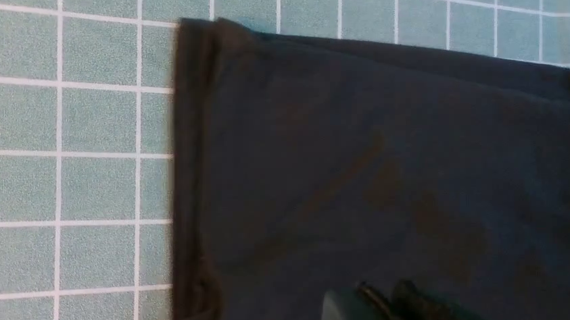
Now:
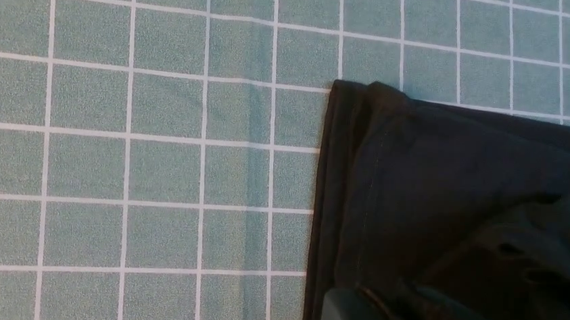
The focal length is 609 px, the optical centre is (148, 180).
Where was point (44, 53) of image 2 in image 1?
out of view
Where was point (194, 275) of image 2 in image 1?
[132, 226]
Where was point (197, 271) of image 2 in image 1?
[136, 221]
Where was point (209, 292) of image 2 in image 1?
[149, 242]
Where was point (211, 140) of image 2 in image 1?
[147, 88]
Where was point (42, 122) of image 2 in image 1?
out of view
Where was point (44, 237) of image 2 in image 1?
out of view
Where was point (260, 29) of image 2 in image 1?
out of view
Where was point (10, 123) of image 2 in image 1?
out of view
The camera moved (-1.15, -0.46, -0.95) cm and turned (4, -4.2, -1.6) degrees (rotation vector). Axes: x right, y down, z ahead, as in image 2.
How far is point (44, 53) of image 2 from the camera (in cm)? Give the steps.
In image 1: out of view, so can't triangulate
Depth by eye ≈ 34.7 cm
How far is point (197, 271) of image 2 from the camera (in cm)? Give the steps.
In image 1: (136, 221)
Lens distortion: small
With the camera's turn undone = (136, 221) rotated by (-4, 4.2, 1.6) degrees = (179, 264)
Shift in x = 179 - 197 = -18 px
Pixels from centre = 179 - 148 = 31 px
Depth = (focal length × move right - pixels from centre × move ahead) / shift = (609 × (-1.15) - 31 × (-0.95)) / (-18) = (-700.35 - (-29.45)) / (-18) = -670.9 / (-18) = 37.3 cm
